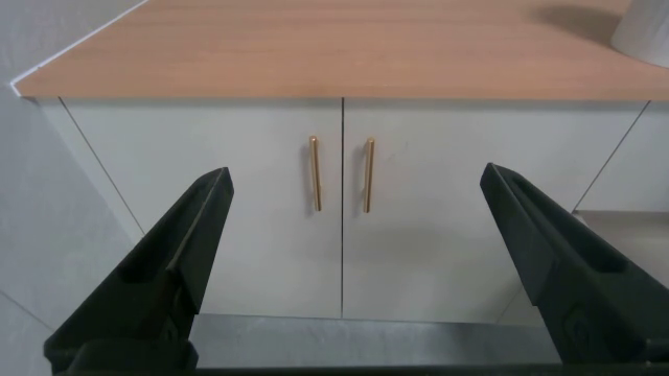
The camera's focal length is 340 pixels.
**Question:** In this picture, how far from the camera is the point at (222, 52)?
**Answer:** ~42 centimetres.

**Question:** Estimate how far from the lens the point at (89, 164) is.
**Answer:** ~50 centimetres.

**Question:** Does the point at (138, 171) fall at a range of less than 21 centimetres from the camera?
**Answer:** Nope.

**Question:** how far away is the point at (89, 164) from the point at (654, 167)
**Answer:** ~80 centimetres.

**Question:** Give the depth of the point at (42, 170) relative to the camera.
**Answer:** ~44 centimetres.

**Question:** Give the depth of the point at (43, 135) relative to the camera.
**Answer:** ~43 centimetres.

